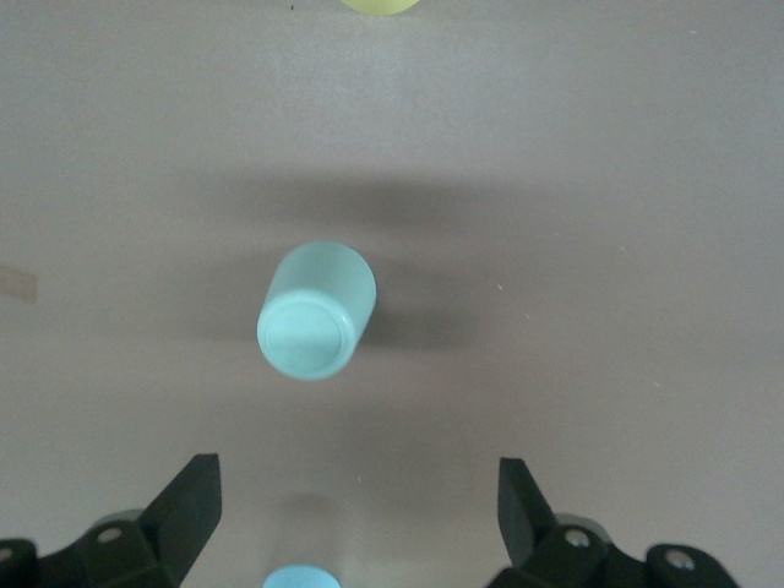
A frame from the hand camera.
The distance from the camera to the light blue cup at 320,303 is 10 inches.
To fit around the light blue cup at 320,303, the fingers should spread 2 inches.
